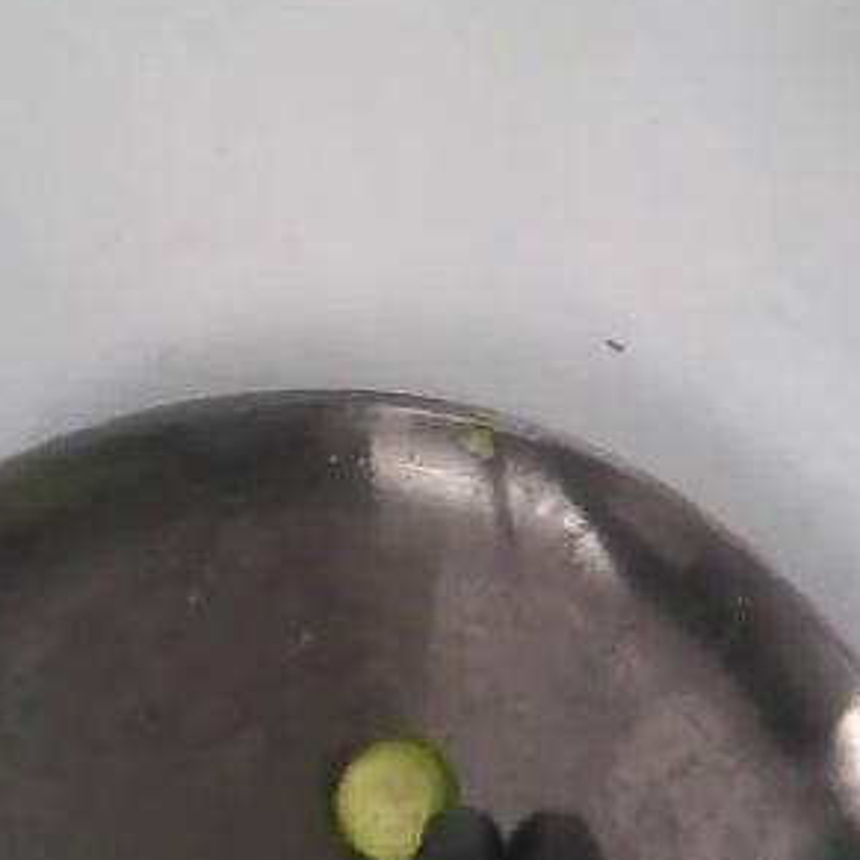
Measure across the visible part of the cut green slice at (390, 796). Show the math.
Physical size: about 2.4 cm
Opposite edges: (351, 852), (428, 744)
Size in the image = sqrt((428 - 351)^2 + (852 - 744)^2) = 133 px
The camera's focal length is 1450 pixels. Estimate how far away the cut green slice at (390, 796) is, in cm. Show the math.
Distance from the camera = focal length * physical size / size in the image = 1450 * 2.4 / 133 = 26.2 cm
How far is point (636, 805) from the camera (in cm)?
29.3
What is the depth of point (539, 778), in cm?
28.5
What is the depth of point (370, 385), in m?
0.299
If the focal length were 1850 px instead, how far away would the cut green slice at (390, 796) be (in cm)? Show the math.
Distance from the camera = focal length * physical size / size in the image = 1850 * 2.4 / 133 = 33.4 cm
